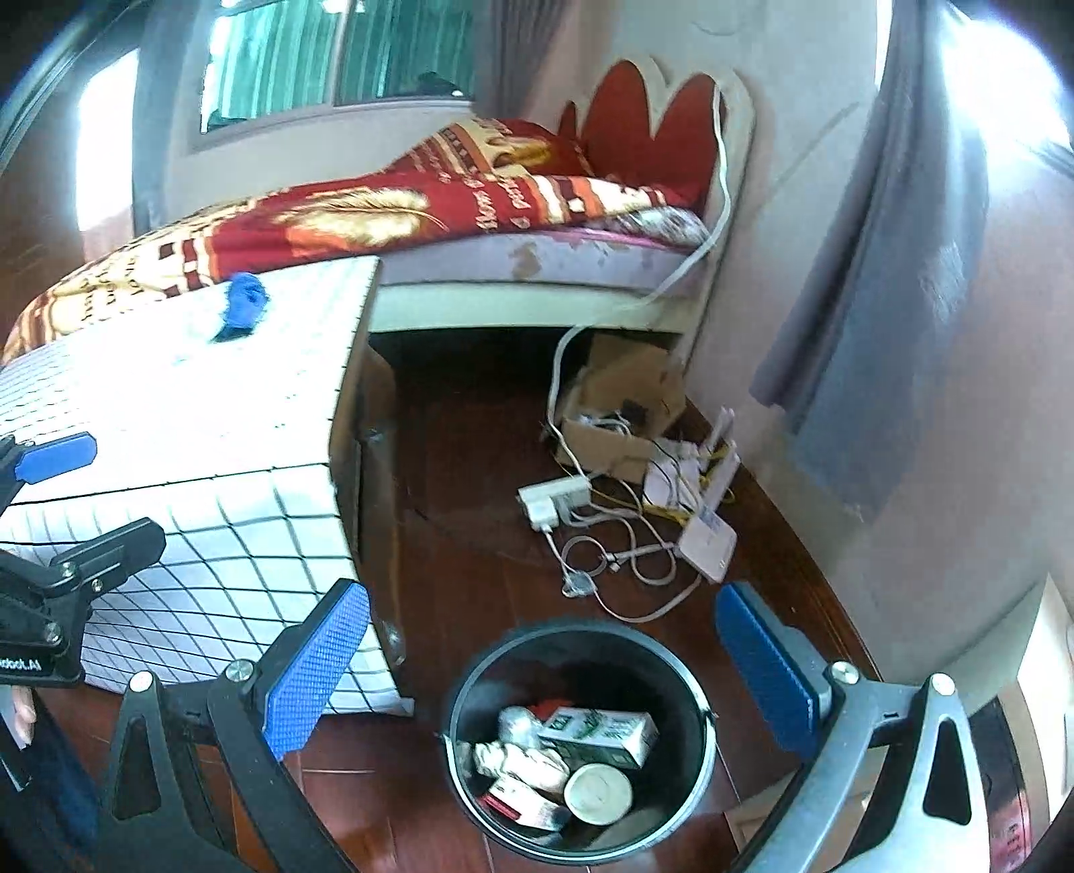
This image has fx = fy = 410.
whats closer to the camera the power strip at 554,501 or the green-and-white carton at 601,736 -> The green-and-white carton.
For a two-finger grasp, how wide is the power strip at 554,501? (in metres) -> ~0.086 metres.
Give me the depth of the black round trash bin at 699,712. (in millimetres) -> ~312 millimetres.
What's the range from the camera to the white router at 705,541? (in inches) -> ~28.9 inches.
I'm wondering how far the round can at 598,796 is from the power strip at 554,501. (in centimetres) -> ~52.2 centimetres.
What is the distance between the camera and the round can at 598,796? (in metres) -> ~0.323 metres.
